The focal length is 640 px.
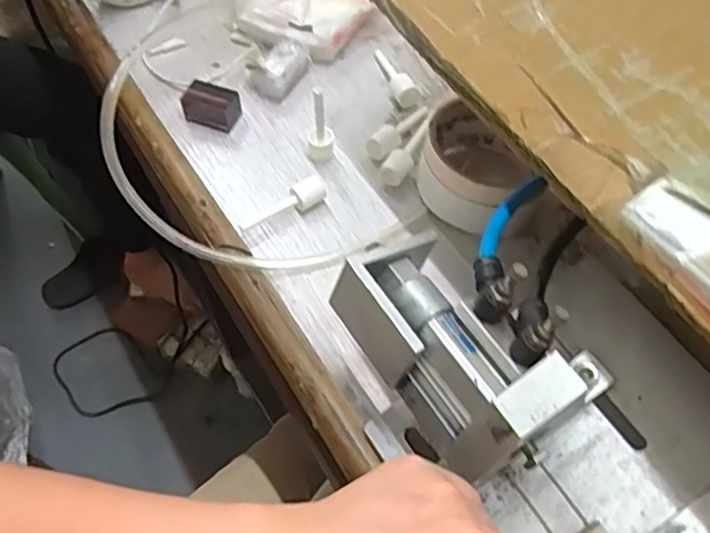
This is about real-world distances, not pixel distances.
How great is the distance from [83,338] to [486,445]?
105.8cm

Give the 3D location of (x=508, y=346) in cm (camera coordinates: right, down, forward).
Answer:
(7.2, 3.7, 30.0)

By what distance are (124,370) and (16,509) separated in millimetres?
947

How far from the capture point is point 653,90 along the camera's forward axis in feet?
1.048

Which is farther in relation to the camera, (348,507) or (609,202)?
(609,202)

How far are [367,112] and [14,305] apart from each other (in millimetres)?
971

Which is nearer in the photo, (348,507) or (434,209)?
(348,507)

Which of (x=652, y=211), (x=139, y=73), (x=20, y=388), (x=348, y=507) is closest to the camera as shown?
(x=348, y=507)

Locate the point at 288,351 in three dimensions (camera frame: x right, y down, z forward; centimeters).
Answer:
(-4.0, 5.1, 38.8)

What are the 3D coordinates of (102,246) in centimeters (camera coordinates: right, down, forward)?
(-47.0, -3.7, 119.7)

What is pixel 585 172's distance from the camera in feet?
0.974

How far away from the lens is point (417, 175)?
46.1 cm

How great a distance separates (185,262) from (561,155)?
0.849m

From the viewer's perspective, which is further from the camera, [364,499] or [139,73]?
[139,73]

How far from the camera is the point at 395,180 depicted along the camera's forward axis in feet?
1.506

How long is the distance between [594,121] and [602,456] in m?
0.166

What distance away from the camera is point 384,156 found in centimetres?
46.7

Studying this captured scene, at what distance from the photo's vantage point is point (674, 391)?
1.060 ft

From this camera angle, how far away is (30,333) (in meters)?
1.187

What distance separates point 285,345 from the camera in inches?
15.35

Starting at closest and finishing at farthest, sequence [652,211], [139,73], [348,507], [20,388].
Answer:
[348,507]
[652,211]
[139,73]
[20,388]

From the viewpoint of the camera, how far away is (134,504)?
253 mm

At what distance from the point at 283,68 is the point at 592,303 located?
0.958ft
